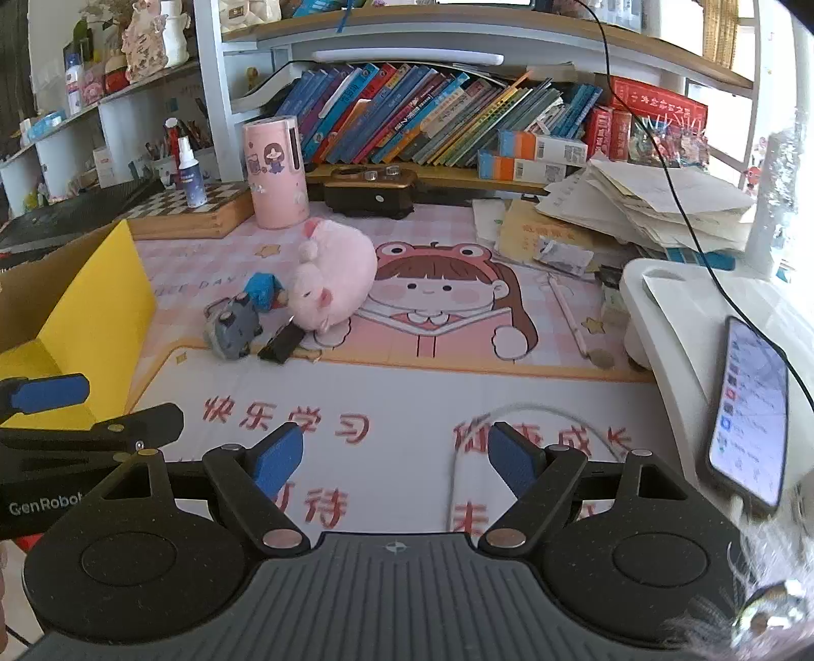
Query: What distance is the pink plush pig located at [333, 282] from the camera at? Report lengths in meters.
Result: Its depth is about 0.308 meters.
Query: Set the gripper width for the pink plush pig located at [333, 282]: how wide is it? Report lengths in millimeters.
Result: roughly 68 millimeters
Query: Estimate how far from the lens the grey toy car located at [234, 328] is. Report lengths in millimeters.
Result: It's about 301 millimeters away.
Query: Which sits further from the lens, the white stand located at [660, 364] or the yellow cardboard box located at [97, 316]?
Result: That's the yellow cardboard box.
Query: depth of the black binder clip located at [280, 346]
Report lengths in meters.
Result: Approximately 0.308 meters.
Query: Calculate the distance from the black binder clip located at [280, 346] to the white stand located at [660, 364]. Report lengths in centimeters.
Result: Roughly 29.3 centimeters.
